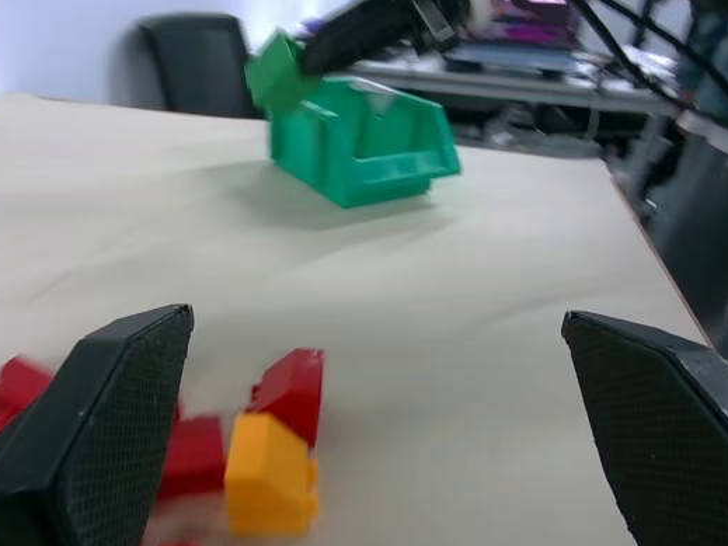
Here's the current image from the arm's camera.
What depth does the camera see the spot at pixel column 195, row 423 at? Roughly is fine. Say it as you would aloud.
twenty-three centimetres
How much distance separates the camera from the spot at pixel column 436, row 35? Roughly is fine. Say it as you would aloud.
thirty-two centimetres
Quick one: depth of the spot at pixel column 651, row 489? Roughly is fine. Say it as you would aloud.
seven centimetres
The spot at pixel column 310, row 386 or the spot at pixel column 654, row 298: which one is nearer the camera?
the spot at pixel column 310, row 386
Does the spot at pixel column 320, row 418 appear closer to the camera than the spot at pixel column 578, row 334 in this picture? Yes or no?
no
